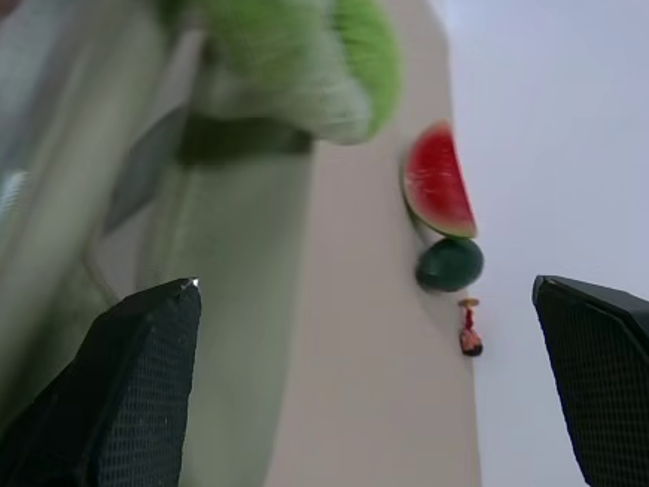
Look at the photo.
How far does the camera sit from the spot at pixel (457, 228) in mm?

488 millimeters

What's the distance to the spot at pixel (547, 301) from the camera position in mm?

100 millimeters

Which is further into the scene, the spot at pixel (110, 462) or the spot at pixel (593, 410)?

The spot at pixel (593, 410)

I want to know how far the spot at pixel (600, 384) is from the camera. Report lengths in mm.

81 millimeters

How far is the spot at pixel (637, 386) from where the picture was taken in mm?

73 millimeters

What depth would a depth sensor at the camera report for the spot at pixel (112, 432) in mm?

62 millimeters

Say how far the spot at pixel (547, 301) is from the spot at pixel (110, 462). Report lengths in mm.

73 millimeters

